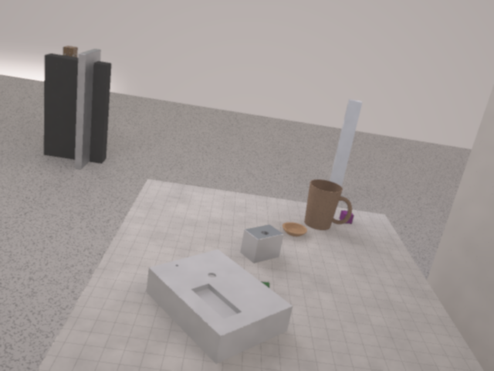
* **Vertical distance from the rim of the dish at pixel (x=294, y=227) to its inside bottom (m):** 0.010 m
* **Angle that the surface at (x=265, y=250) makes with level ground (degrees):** 90°
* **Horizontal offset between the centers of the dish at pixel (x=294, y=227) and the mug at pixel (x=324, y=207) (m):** 0.091 m
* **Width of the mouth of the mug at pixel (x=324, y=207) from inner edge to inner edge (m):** 0.073 m
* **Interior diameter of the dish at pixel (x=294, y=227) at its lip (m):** 0.046 m
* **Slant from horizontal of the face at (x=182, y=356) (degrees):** 0°
